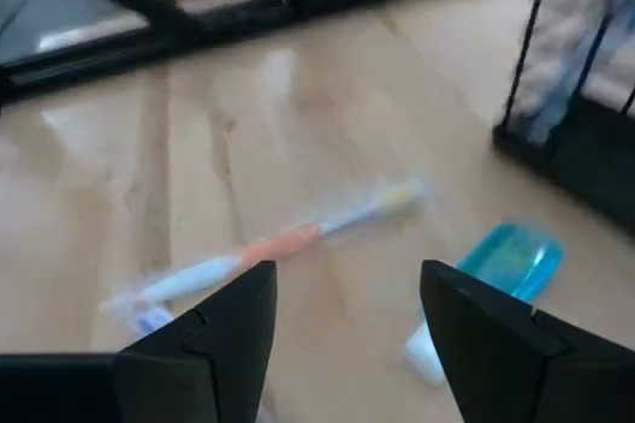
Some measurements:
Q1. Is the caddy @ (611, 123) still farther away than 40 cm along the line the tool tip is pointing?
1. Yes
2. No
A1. 2. No

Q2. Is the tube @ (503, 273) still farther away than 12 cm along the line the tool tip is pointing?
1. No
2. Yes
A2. 1. No

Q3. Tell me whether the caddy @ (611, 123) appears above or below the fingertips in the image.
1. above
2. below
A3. 1. above

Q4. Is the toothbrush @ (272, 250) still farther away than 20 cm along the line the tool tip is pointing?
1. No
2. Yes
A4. 1. No

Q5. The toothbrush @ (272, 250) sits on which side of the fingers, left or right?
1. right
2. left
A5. 2. left

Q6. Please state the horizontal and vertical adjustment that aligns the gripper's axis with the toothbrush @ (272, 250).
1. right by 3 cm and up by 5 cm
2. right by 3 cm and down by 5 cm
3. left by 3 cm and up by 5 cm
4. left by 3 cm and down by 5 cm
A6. 4. left by 3 cm and down by 5 cm

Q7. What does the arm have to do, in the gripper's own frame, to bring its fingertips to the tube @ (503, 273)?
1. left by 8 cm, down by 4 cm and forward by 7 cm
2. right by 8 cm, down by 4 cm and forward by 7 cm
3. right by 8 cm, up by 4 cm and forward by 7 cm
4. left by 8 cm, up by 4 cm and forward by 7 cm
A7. 2. right by 8 cm, down by 4 cm and forward by 7 cm

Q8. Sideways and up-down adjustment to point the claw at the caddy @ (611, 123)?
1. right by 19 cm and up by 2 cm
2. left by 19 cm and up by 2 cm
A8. 1. right by 19 cm and up by 2 cm

